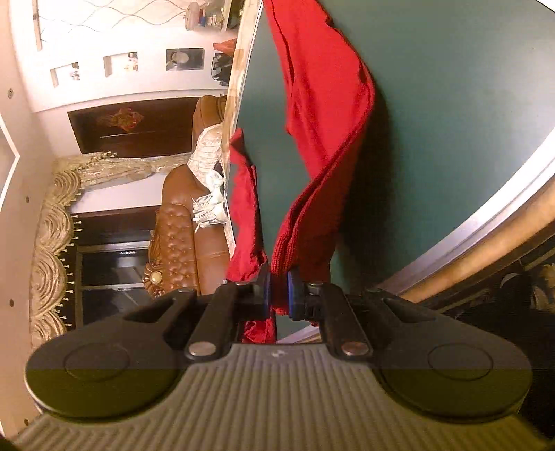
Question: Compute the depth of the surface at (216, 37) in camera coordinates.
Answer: About 1.89 m

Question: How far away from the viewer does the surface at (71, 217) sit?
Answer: About 2.12 m

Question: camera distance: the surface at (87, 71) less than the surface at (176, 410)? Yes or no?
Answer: No

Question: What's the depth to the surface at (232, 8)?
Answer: About 1.50 m

